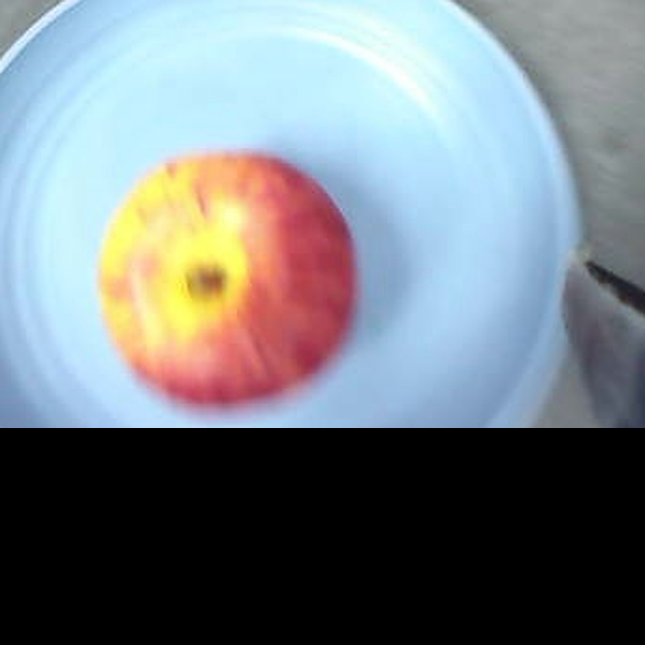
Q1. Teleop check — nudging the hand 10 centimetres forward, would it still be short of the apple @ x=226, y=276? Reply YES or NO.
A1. NO.

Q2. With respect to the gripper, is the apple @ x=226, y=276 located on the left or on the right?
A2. Left.

